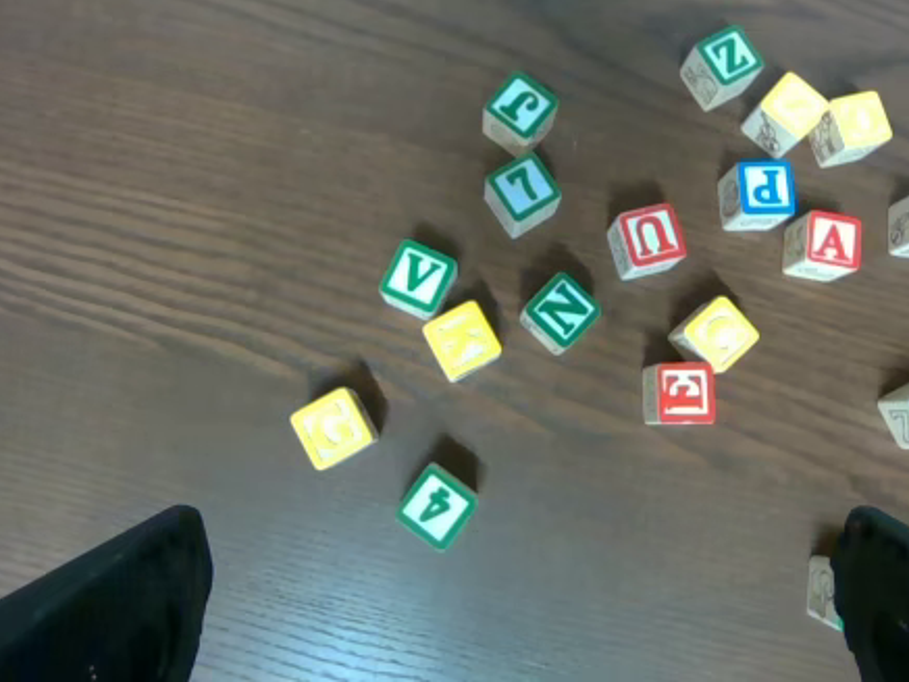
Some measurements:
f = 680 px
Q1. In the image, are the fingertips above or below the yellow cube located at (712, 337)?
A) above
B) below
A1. B

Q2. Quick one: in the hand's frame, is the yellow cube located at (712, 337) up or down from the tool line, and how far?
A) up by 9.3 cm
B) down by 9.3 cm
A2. B

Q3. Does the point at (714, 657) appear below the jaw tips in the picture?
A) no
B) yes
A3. B

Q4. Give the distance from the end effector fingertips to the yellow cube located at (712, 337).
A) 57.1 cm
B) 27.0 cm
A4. B

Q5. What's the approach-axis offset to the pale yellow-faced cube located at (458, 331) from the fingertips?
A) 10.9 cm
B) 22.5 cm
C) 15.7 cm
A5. B

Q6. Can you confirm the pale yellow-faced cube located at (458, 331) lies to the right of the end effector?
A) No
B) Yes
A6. A

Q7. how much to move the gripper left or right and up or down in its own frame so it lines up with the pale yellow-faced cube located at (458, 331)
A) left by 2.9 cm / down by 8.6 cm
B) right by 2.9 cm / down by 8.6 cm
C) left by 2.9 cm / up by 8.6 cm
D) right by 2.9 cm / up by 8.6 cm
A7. A

